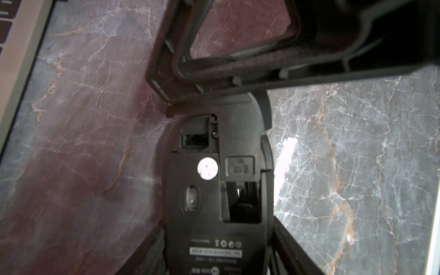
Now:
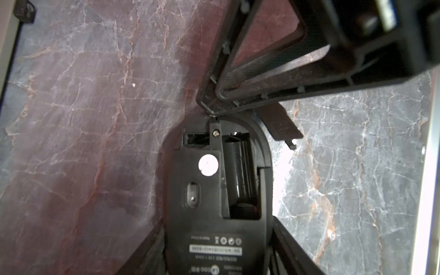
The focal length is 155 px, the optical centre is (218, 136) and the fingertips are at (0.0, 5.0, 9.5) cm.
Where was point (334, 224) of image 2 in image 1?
[354, 229]
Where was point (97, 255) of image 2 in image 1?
[118, 240]
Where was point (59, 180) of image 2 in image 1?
[83, 161]
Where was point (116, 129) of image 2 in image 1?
[144, 116]
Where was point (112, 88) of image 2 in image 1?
[143, 74]
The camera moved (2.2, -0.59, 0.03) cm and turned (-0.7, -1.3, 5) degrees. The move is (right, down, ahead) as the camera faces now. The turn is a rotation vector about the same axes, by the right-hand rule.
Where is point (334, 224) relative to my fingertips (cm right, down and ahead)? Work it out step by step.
Match in image 1: (354, 229)
Lens distortion: small
Without the rotation = (354, 229) rotated by (0.7, 1.3, -5) degrees = (367, 216)
Shift in x = 367 − 334 = 33 px
Pixels from centre = 367 − 218 = 149 px
Depth = (focal length × move right − pixels from centre × move ahead) / shift = (155 × 2.2 − 149 × 0.03) / 33 = (341 − 4.47) / 33 = 336.53 / 33 = 10.2 cm
Right of the camera ≈ 7.7 cm
Down from the camera ≈ 5.5 cm
From the fingertips = (right, down, depth) − fingertips = (7.7, 5.5, 10.2) − (0.0, 5.0, 9.5) = (7.7, 0.5, 0.7) cm
Would closing now pinch that exact spot? no
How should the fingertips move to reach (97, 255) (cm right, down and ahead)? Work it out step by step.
Match in image 1: (118, 240)
Lens distortion: small
Without the rotation = (118, 240) rotated by (0.7, 1.3, -5) degrees = (133, 244)
Shift in x = 133 − 97 = 36 px
Pixels from centre = 133 − 218 = -85 px
Depth = (focal length × move right − pixels from centre × move ahead) / shift = (155 × 2.2 − (-85) × 0.03) / 36 = (341 − (-2.55)) / 36 = 343.55 / 36 = 9.5 cm
Right of the camera ≈ -7.5 cm
Down from the camera ≈ 6.9 cm
From the fingertips = (right, down, depth) − fingertips = (-7.5, 6.9, 9.5) − (0.0, 5.0, 9.5) = (-7.5, 1.9, 0.0) cm
Would closing now pinch that exact spot? no
